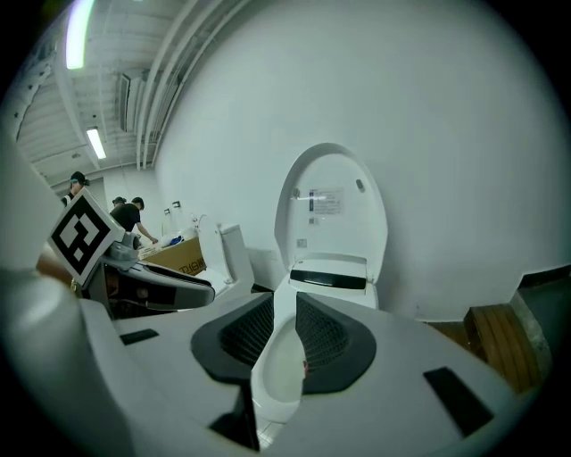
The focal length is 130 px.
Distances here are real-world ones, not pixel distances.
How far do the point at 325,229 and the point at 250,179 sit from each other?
1.968 feet

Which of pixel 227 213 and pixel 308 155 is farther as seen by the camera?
pixel 227 213

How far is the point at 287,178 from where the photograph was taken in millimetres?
553

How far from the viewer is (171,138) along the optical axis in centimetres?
159.5

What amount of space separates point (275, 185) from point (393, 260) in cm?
70.9

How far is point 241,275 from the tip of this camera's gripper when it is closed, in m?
0.767

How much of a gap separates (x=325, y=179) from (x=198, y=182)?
54.44 inches

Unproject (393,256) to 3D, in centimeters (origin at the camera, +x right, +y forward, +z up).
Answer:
(48.1, 49.4, -13.2)

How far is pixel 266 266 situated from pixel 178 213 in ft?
6.834

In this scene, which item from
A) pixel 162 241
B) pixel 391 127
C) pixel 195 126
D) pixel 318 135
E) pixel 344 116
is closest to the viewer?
pixel 391 127

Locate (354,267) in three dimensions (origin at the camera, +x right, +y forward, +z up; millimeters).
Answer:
(270, 476, -156)

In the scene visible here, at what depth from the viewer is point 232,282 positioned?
0.747m

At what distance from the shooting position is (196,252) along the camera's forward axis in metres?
1.026

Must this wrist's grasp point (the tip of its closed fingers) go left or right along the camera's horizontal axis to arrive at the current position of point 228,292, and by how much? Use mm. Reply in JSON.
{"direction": "left", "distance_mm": 316}

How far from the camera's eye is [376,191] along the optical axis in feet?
1.289

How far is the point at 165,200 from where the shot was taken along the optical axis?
2534 millimetres

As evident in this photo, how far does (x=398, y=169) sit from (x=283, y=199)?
486 millimetres

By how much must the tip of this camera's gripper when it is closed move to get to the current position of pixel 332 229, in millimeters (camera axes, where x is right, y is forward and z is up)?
(196, 412, 41)

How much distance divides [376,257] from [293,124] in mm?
704

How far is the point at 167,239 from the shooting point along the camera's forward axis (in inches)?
37.49

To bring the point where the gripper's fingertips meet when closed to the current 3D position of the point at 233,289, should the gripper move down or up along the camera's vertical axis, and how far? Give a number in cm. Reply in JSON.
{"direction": "down", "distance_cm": 32.0}

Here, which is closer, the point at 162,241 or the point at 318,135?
the point at 318,135

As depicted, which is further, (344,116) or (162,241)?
(162,241)

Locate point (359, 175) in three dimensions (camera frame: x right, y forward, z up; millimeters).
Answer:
(276, 446, 191)

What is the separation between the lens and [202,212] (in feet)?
4.667

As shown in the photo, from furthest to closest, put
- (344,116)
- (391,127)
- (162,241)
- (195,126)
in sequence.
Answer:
(195,126) > (162,241) > (344,116) > (391,127)

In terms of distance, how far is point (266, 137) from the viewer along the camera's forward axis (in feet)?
2.269
